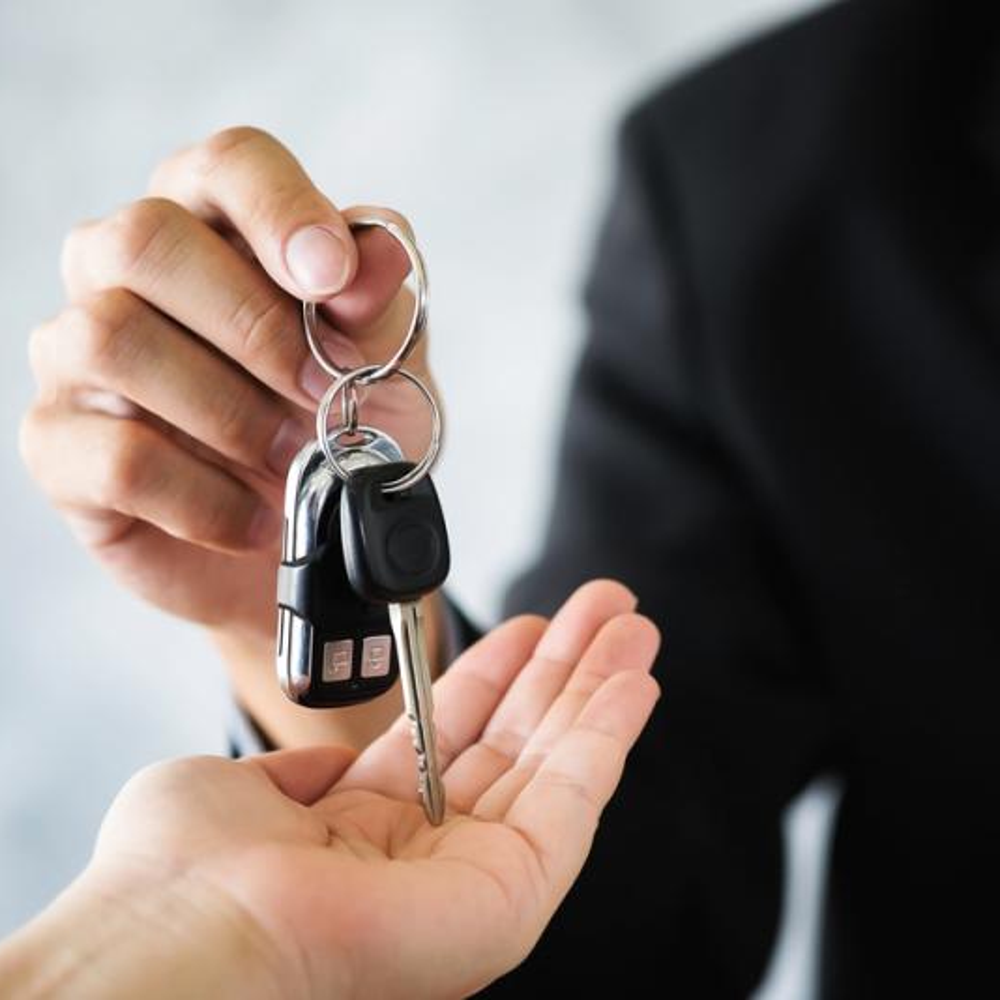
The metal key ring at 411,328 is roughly 3.2 cm across.
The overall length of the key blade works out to 4.7 cm.
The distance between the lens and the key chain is 44.0 cm.
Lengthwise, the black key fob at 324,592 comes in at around 5.4 cm.
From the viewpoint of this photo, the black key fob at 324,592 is 45.4 cm away.
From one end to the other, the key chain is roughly 12.4 cm.
